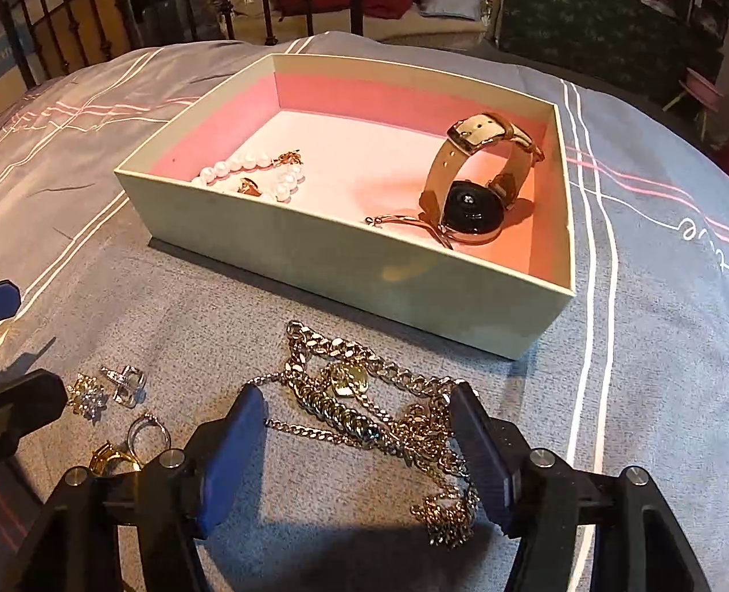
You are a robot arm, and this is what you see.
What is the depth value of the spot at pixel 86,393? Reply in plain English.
The spot at pixel 86,393 is at a depth of 11.1cm.
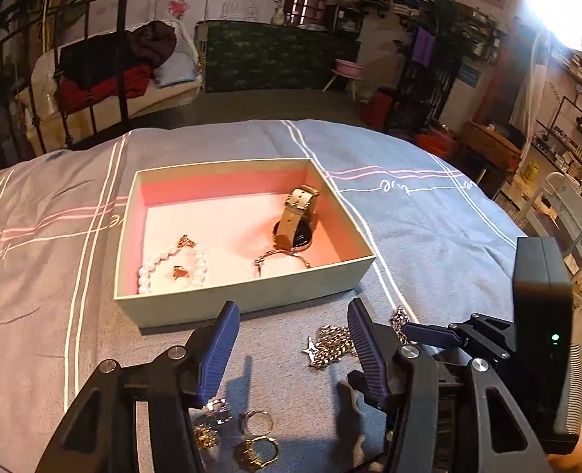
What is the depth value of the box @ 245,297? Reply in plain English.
The box @ 245,297 is at a depth of 17.3cm.
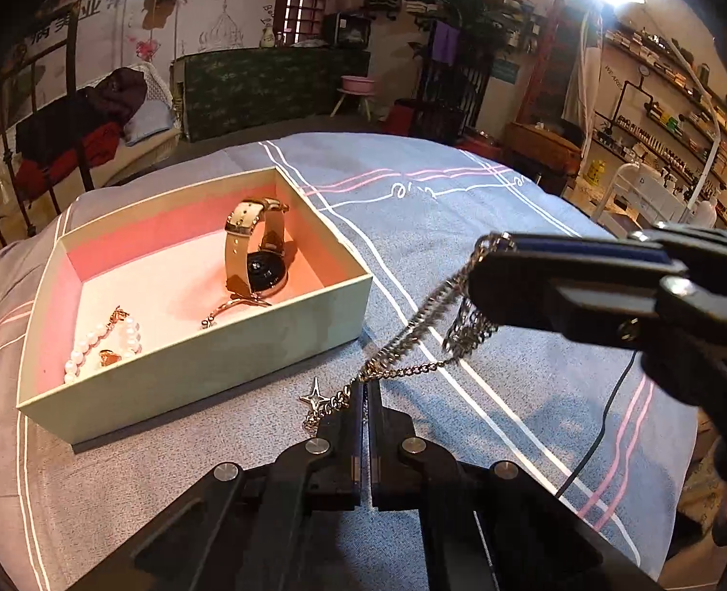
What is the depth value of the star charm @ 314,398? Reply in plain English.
The star charm @ 314,398 is at a depth of 14.1cm.
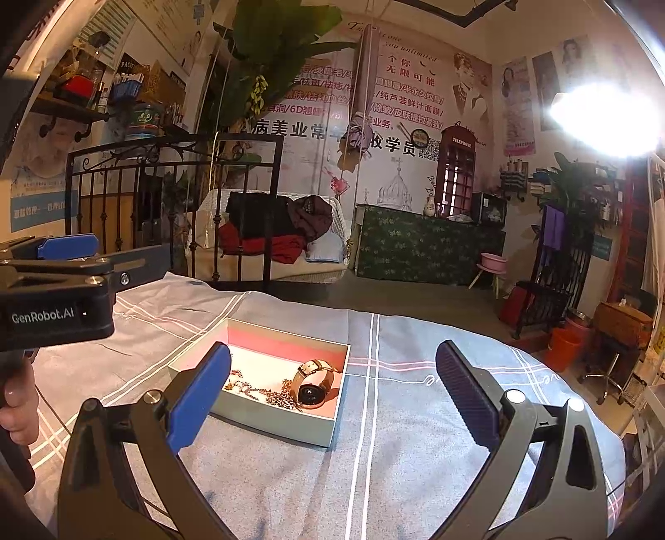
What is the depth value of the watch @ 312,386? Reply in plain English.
The watch @ 312,386 is at a depth of 31.2cm.
